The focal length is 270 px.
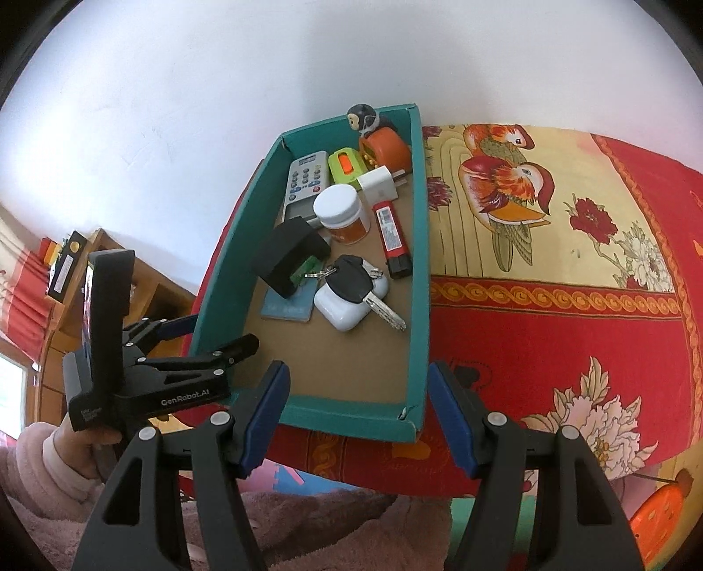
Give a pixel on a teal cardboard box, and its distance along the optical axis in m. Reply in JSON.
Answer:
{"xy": [420, 264], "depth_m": 0.161}

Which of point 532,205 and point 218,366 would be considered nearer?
point 218,366

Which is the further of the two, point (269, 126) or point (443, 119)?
point (269, 126)

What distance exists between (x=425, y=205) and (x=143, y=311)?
1275 mm

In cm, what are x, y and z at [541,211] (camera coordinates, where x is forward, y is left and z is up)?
(20.2, -17.4, 7.8)

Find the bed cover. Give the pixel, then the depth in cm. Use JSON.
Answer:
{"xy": [549, 334], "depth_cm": 16.1}

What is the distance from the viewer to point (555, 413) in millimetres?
136

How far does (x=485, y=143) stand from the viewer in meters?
0.260

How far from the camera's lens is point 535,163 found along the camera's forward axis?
226mm

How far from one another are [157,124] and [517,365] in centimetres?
59.8

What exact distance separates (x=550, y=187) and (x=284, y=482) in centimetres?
115.0

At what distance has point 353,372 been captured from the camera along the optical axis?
19.8cm

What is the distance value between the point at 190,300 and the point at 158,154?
958 millimetres

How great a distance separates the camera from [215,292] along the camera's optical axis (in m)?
0.217

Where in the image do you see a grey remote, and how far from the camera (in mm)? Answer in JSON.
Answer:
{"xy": [306, 182], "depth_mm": 292}

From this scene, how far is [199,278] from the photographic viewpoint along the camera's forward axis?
94.4cm

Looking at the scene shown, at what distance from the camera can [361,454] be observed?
0.169 m

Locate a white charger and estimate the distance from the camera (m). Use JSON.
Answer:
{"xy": [378, 185], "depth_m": 0.234}

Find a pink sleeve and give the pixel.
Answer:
(29, 465)

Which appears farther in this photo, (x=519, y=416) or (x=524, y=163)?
(x=524, y=163)

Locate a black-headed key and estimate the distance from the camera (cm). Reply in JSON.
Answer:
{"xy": [352, 281], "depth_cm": 19.7}

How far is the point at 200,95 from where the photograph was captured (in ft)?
0.877

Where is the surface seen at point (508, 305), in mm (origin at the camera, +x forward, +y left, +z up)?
(182, -114, -8)
